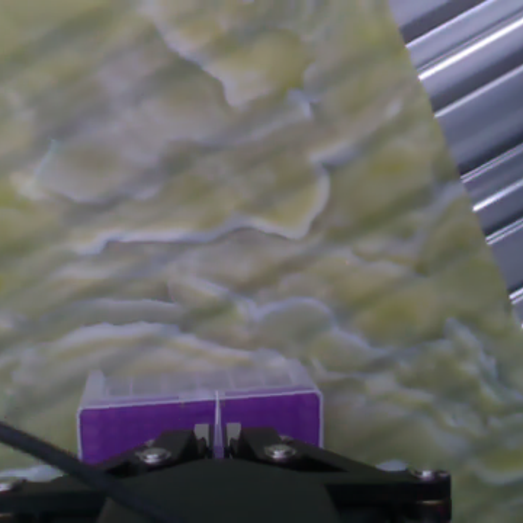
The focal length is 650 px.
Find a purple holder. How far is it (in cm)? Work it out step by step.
Position in the image: (256, 397)
Edge pixels: (78, 417), (322, 404)
Size in the image = √((322 - 78)² + (417 - 404)²) = 244 px
Actual size ≈ 12.0 cm
Depth = focal length · actual size / size in the image = 650 · 12.0 / 244 = 32.0 cm
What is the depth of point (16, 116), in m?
0.323
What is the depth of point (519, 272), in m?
0.377
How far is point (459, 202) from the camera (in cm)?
36.2
